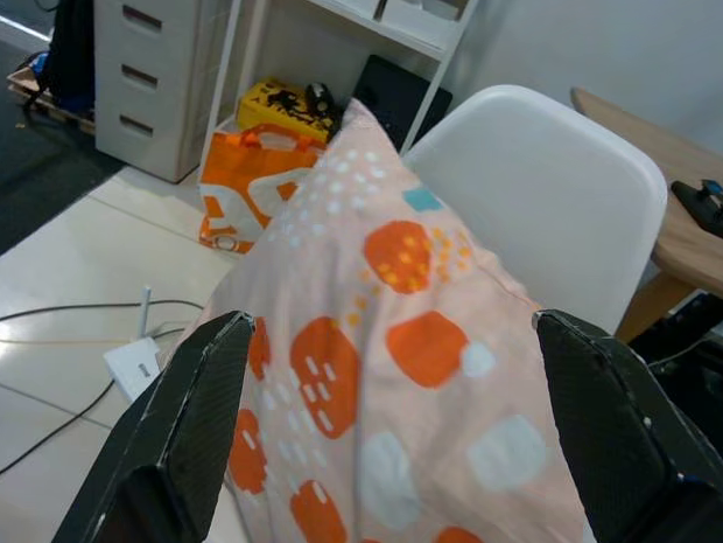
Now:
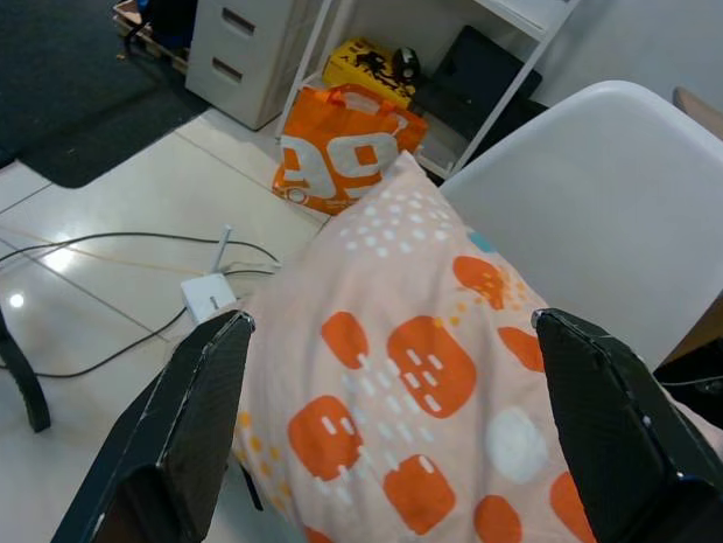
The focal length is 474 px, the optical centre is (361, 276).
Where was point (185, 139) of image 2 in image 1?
[101, 201]
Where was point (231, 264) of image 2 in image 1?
[161, 325]
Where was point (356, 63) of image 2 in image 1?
[268, 103]
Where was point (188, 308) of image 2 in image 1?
[116, 381]
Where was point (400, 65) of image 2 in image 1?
[313, 100]
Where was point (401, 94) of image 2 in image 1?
[318, 127]
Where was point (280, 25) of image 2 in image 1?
[183, 75]
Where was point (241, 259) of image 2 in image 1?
[173, 318]
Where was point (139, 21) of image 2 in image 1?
[37, 88]
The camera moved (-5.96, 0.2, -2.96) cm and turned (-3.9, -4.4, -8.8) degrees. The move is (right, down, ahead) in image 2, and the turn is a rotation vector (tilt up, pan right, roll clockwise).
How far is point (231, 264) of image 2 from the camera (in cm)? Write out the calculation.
Match in image 1: (161, 325)
Lens distortion: small
With the camera's turn undone = (161, 325) rotated by (3.9, 4.4, 8.8) degrees = (200, 264)
Shift in x = 200 - 231 = -31 px
Pixels from centre = 200 - 361 = -161 px
Depth = (focal length · move right - pixels from centre · move ahead) / shift = (474 · (-5.96) - (-161) · (-2.96)) / (-31) = (-2825.04 - 476.56) / (-31) = -3301.6 / (-31) = 106.5 cm
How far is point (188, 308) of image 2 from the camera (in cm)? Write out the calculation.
Match in image 1: (116, 381)
Lens distortion: small
With the camera's turn undone = (116, 381) rotated by (3.9, 4.4, 8.8) degrees = (152, 311)
Shift in x = 152 - 188 = -36 px
Pixels from centre = 152 - 361 = -209 px
Depth = (focal length · move right - pixels from centre · move ahead) / shift = (474 · (-5.96) - (-209) · (-2.96)) / (-36) = (-2825.04 - 618.64) / (-36) = -3443.68 / (-36) = 95.7 cm
